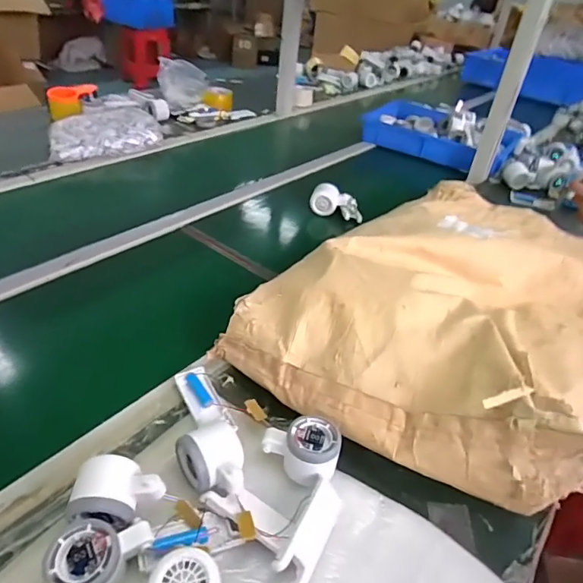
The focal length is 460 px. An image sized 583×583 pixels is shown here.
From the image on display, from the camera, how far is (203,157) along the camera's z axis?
4.792ft

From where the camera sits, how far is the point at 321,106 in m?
1.679

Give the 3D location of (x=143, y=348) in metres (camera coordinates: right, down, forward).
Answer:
(-0.271, 0.105, 0.841)

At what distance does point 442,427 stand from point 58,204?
3.214 feet

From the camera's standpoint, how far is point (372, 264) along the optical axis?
66.4 centimetres

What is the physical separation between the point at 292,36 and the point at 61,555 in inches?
57.07

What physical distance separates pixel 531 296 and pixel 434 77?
1.823 meters

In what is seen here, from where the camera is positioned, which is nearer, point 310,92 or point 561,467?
point 561,467

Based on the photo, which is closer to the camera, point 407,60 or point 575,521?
point 575,521

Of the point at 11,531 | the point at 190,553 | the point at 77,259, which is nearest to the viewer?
the point at 190,553

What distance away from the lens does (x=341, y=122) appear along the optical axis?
5.981 feet

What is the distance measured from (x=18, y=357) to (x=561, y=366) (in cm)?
79.7

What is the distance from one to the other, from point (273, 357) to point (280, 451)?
4.52 inches

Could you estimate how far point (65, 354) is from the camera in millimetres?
773

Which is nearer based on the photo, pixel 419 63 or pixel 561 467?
pixel 561 467

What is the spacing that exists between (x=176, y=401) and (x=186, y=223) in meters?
0.452

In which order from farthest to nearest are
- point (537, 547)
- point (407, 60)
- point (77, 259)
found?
1. point (407, 60)
2. point (77, 259)
3. point (537, 547)

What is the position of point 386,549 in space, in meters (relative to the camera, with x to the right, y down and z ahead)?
(0.092, 0.253, 0.450)

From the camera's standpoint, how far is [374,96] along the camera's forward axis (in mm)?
1845

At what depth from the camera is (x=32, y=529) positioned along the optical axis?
1.433 ft

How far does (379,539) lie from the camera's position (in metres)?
0.457

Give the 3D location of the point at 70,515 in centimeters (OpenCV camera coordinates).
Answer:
(-19.8, 20.0, 41.1)

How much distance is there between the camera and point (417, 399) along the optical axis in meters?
0.524
